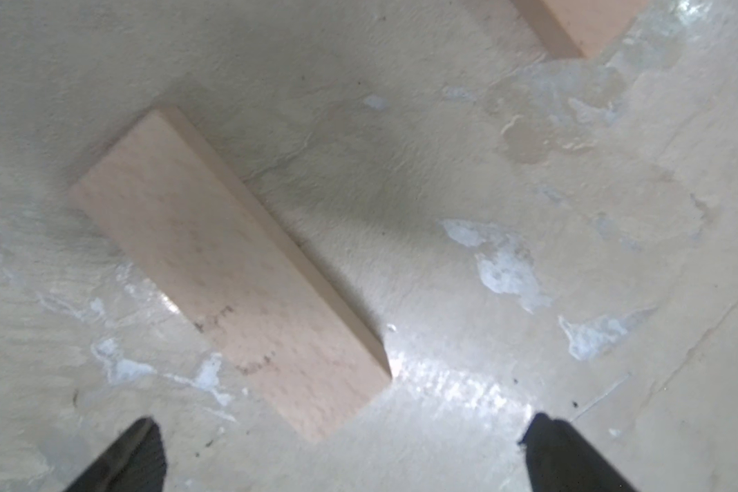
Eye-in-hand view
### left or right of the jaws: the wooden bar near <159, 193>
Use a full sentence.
Measured against the claw, the wooden bar near <159, 193> lies left.

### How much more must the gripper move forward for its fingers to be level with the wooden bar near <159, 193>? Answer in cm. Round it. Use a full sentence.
Looking down the gripper's axis, the fingertips are behind the wooden bar near <159, 193> by 4 cm.

